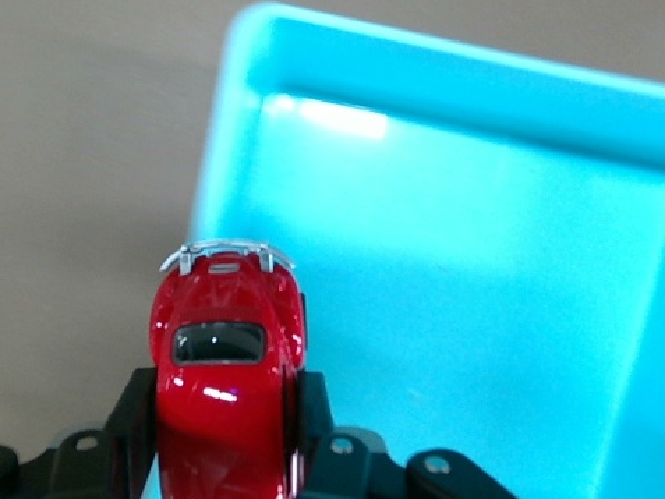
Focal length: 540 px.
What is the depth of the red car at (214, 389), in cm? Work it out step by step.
Real span ≈ 3.5 cm
Opposite edges: (156, 389), (294, 389)
Apparent span = 294 - 156 = 138 px
Distance = focal length × real span / apparent span = 540 × 3.5 / 138 = 13.7 cm
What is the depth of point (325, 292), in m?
0.288
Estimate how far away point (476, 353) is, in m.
0.288
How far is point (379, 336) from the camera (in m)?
0.289
